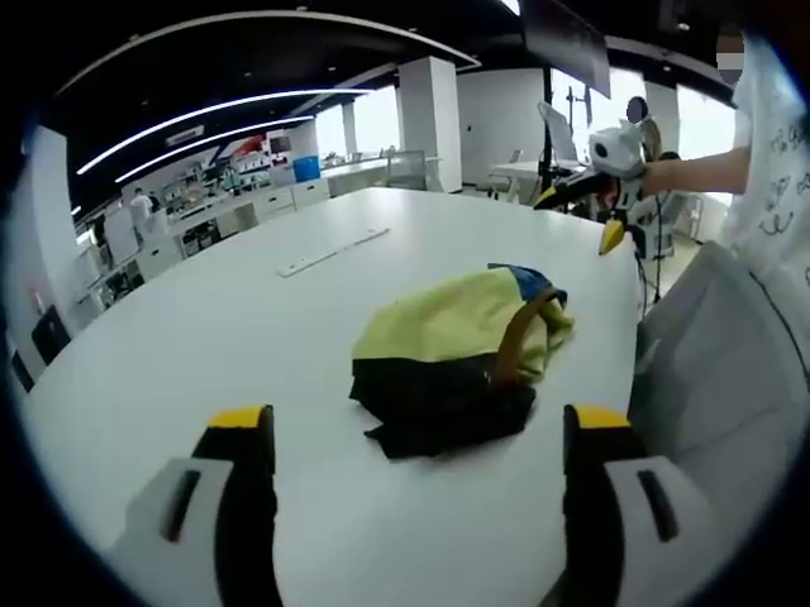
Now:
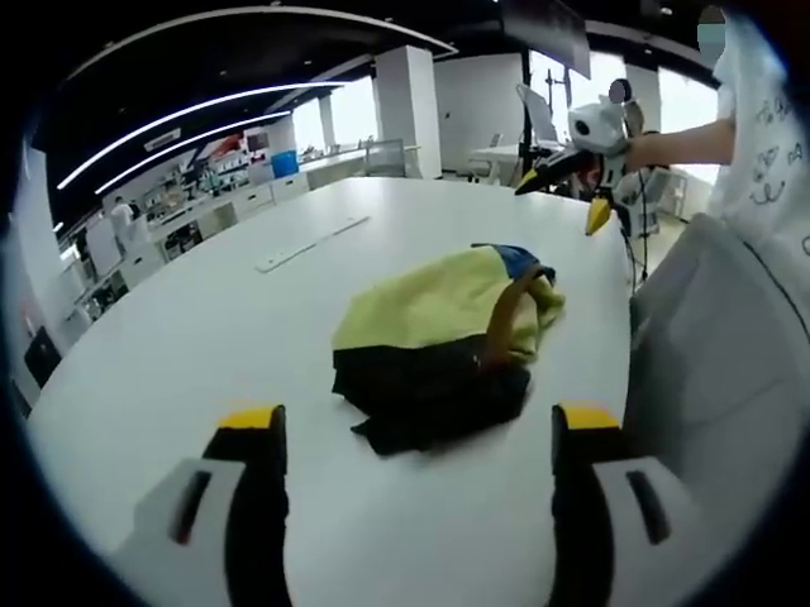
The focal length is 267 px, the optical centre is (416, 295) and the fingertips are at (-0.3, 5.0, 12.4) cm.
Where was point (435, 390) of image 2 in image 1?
[448, 402]
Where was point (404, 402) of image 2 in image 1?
[417, 412]
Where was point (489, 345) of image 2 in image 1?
[499, 363]
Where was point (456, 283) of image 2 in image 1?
[473, 303]
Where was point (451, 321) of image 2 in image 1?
[465, 339]
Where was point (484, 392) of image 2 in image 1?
[495, 408]
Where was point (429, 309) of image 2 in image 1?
[446, 325]
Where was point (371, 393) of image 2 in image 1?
[386, 401]
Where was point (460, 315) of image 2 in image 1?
[474, 333]
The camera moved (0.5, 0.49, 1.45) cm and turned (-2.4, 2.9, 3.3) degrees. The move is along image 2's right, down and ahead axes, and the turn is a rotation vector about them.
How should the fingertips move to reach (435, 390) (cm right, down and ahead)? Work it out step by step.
Same point in image 1: (448, 402)
Lens distortion: small
Corrected for the turn = (448, 402) rotated by (2.4, -2.9, -3.3) degrees = (440, 387)
Disparity in x = 440 - 435 = 5 px, too small to triangulate
Depth: about 19.1 cm
Right of the camera: about 1.4 cm
Down from the camera: about 7.1 cm
From the fingertips = (right, down, depth) - fingertips = (1.4, 7.1, 19.1) - (-0.3, 5.0, 12.4) = (1.7, 2.1, 6.7) cm
Between the fingers? no
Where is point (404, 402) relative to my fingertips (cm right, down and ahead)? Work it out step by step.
Same point in image 1: (417, 412)
Lens distortion: small
Corrected for the turn = (417, 412) rotated by (2.4, -2.9, -3.3) degrees = (410, 399)
Disparity in x = 410 - 404 = 6 px, too small to triangulate
Depth: about 19.4 cm
Right of the camera: about -0.9 cm
Down from the camera: about 8.2 cm
From the fingertips = (right, down, depth) - fingertips = (-0.9, 8.2, 19.4) - (-0.3, 5.0, 12.4) = (-0.6, 3.2, 7.0) cm
Between the fingers? no
